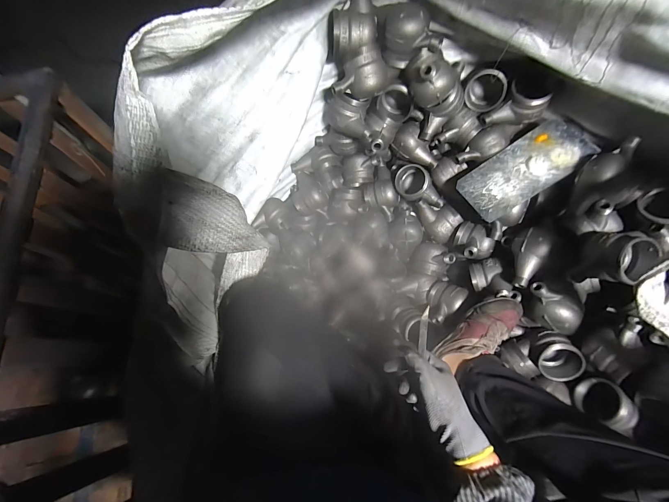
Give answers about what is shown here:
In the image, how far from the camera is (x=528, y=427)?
1.354 feet

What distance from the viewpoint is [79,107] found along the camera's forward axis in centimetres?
56.7

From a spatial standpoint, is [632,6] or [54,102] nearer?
[632,6]

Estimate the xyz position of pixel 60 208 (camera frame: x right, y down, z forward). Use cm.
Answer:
(-86.4, -13.5, 91.5)

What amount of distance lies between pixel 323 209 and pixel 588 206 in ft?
1.843

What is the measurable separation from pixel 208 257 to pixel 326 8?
0.500 m

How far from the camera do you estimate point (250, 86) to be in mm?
520

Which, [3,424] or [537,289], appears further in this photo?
[537,289]

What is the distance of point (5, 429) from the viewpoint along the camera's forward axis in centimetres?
35.1

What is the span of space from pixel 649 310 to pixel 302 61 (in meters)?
0.666

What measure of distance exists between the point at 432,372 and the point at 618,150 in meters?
0.510

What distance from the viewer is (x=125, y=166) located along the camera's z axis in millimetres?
342

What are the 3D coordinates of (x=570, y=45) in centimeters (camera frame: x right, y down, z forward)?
(34.3, -29.8, 42.1)

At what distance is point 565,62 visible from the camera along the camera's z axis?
443 millimetres

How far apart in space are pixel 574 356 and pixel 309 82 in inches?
29.46

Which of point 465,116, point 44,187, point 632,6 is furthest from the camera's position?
point 44,187

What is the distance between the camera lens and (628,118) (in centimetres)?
56.2

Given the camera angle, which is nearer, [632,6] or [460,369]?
[632,6]

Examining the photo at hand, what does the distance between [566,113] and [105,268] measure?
4.906ft

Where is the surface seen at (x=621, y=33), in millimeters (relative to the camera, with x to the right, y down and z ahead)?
(365, -277, 369)

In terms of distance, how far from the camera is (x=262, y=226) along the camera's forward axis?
2.571ft

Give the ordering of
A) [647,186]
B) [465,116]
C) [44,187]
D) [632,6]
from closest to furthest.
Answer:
1. [632,6]
2. [647,186]
3. [465,116]
4. [44,187]

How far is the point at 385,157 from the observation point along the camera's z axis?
0.739 metres
